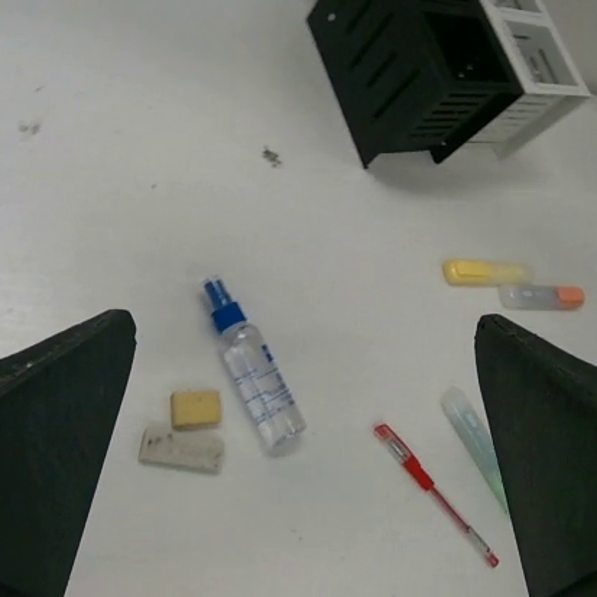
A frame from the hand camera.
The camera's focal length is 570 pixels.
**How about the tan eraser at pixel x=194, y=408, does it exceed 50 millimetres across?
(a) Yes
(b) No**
(b) No

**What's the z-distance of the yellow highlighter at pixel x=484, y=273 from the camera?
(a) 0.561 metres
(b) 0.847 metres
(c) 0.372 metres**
(a) 0.561 metres

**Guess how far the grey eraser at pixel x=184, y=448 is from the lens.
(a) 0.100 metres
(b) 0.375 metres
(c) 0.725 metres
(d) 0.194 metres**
(b) 0.375 metres

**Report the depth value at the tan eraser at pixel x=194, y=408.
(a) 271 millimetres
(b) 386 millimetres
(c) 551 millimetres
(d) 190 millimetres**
(b) 386 millimetres

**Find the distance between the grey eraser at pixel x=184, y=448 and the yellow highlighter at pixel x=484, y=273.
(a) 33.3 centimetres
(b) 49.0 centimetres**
(a) 33.3 centimetres

